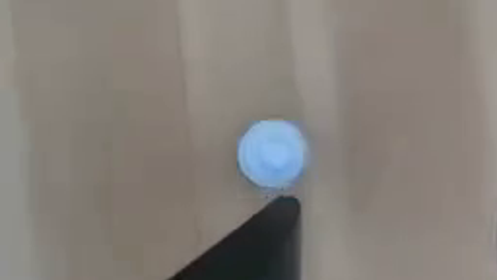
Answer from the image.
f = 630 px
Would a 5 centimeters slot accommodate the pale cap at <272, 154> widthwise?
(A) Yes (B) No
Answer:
A
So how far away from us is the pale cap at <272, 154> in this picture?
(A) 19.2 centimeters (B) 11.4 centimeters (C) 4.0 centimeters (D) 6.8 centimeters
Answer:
A
